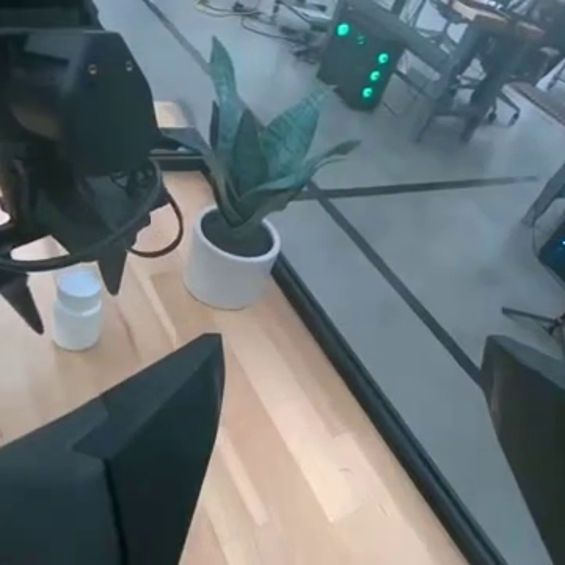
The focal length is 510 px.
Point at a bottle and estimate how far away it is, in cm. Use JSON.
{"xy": [77, 308], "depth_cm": 43.4}
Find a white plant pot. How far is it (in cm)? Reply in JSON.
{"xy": [234, 259], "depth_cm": 52.2}
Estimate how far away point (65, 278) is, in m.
0.430
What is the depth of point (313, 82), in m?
3.711
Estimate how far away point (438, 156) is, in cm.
355.5
